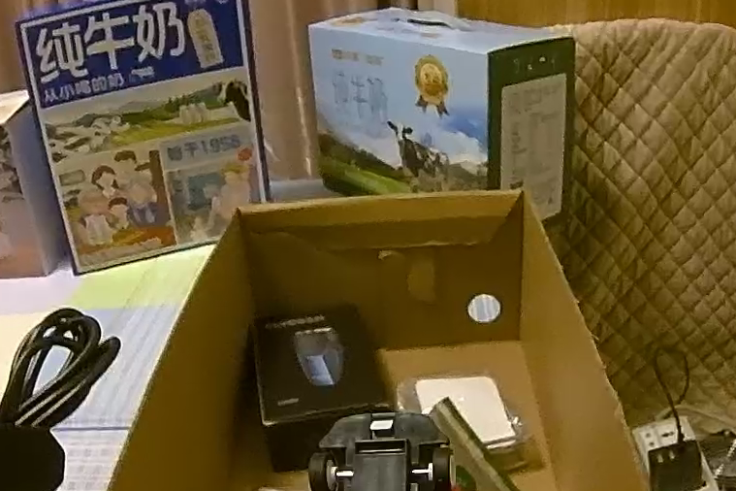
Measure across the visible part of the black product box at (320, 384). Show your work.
Physical size ≈ 8.1 cm
Endpoints: (258, 399), (380, 370)
Size in pixels = √((380 - 258)² + (399 - 370)²) = 125 px
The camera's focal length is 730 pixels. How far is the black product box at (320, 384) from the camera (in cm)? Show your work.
Depth = focal length · physical size / size in pixels = 730 · 8.1 / 125 = 47.3 cm
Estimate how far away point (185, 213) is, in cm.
72.6
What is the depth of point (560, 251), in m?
0.806
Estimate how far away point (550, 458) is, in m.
0.456
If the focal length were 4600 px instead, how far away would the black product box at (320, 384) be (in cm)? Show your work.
Depth = focal length · physical size / size in pixels = 4600 · 8.1 / 125 = 298.1 cm
